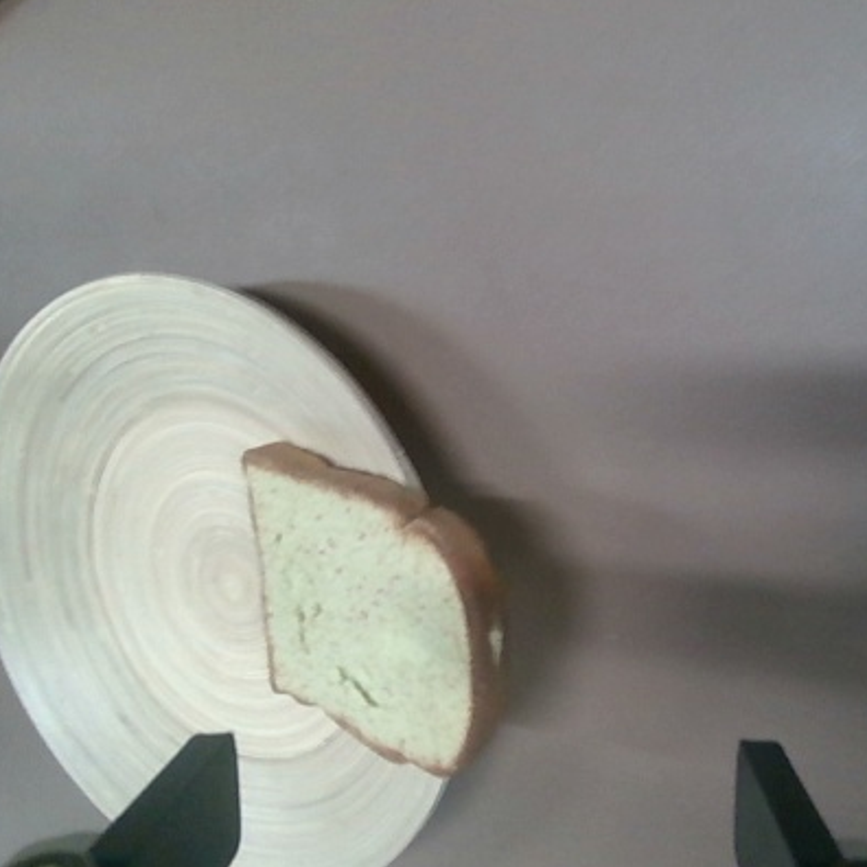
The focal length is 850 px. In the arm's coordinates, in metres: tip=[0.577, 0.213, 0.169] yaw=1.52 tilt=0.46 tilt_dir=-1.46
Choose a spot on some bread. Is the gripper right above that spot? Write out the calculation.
Bread: pixel (382, 592)
Spot straight below the gripper: (719, 533)
Gap right in the picture ≈ -0.115 m
Gap up in the picture ≈ -0.023 m
Picture right, in the arm's axes = (cos(yaw), sin(yaw)) = (cos(1.52), sin(1.52)) = (0.051, 0.999)
Picture up, in the arm's axes = (-sin(yaw), cos(yaw)) = (-0.999, 0.051)
Move = gap right × picture right + gap up × picture up = -0.115 × (0.051, 0.999) + (-0.023) × (-0.999, 0.051) = (0.017, -0.116) m
Goal = tip + move = (0.577, 0.213) + (0.017, -0.116) = (0.594, 0.097) m
Distance to move = √(0.017² + (-0.116)²) = 0.117 m
Lined up (within 0.02 m)? 0.117 ≥ 0.02, so no
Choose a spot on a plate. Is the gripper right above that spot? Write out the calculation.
Plate: pixel (130, 399)
Spot straight below the gripper: (719, 533)
Gap right in the picture ≈ -0.281 m
Gap up in the picture ≈ 0.041 m
Picture right, in the arm's axes = (cos(yaw), sin(yaw)) = (cos(1.52), sin(1.52)) = (0.051, 0.999)
Picture up, in the arm's axes = (-sin(yaw), cos(yaw)) = (-0.999, 0.051)
Move = gap right × picture right + gap up × picture up = -0.281 × (0.051, 0.999) + 0.041 × (-0.999, 0.051) = (-0.055, -0.279) m
Goal = tip + move = (0.577, 0.213) + (-0.055, -0.279) = (0.522, -0.066) m
Distance to move = √((-0.055)² + (-0.279)²) = 0.284 m
Lined up (within 0.02 m)? 0.284 ≥ 0.02, so no
